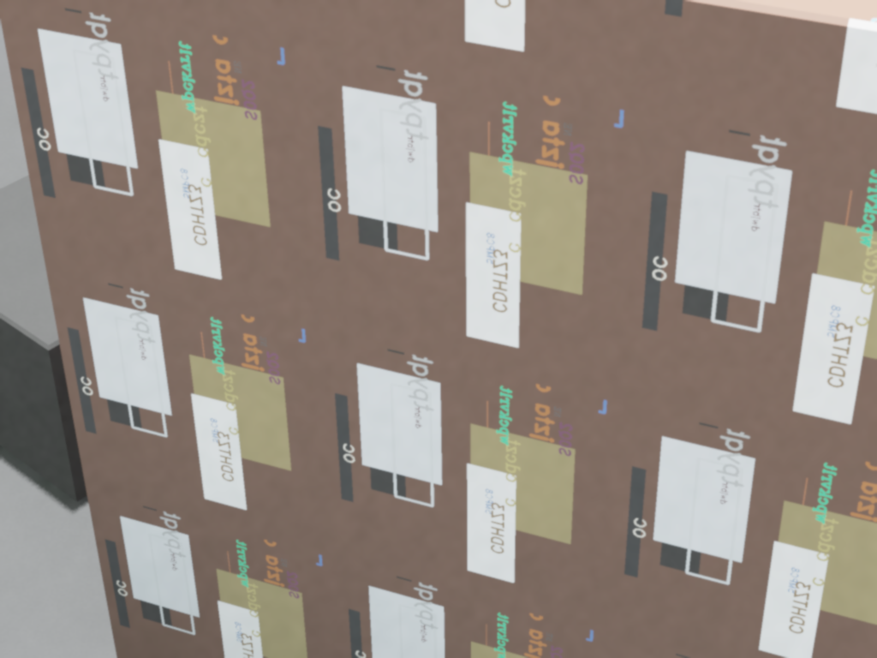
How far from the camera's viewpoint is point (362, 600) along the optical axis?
0.35 m

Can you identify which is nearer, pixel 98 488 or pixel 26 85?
pixel 26 85

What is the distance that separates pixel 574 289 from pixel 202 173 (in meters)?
0.07

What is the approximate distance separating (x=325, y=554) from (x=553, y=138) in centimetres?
11.3

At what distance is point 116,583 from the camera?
1.231ft

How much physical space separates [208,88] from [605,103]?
0.224ft

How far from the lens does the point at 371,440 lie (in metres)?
0.32

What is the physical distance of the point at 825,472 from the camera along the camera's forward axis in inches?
11.23

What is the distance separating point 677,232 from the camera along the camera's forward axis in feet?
0.88

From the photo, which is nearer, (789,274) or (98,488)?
(789,274)

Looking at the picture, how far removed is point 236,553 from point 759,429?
0.391 feet

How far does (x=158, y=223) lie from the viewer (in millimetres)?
309

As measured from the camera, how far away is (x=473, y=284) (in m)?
0.29

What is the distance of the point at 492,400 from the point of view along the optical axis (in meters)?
0.30

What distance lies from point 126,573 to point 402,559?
0.228 ft

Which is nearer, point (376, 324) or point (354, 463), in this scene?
point (376, 324)

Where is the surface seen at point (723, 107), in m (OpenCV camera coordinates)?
(0.041, -0.032, 0.253)

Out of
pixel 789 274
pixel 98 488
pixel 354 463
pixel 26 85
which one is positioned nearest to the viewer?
pixel 789 274

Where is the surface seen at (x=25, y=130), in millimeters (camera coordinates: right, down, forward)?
(-73, -35, 308)

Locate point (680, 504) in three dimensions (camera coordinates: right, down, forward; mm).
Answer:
(42, 30, 301)

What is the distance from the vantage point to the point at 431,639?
347 mm

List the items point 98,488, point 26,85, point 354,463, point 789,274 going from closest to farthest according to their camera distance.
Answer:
1. point 789,274
2. point 26,85
3. point 354,463
4. point 98,488

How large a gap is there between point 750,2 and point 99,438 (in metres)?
0.17
